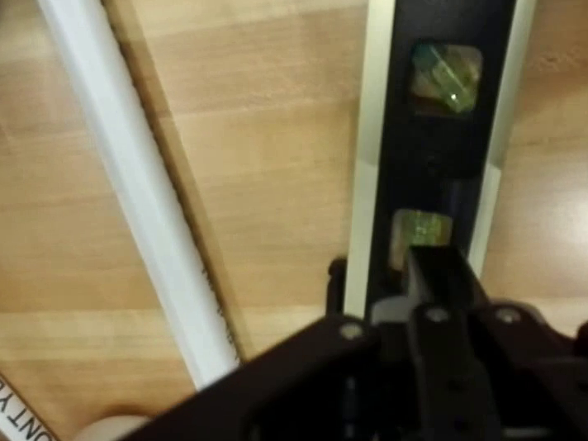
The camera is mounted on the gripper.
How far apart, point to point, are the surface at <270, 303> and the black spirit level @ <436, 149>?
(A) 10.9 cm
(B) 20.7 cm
(A) 10.9 cm
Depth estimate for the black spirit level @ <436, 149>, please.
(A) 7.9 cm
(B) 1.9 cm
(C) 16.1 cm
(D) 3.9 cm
(C) 16.1 cm
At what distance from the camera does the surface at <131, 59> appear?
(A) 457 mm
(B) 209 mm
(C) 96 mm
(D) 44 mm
(B) 209 mm
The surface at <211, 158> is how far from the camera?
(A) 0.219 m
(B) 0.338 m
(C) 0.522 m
(A) 0.219 m
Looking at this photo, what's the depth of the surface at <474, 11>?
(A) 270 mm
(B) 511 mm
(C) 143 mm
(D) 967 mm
(C) 143 mm
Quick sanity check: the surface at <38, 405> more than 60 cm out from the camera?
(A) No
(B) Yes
(A) No
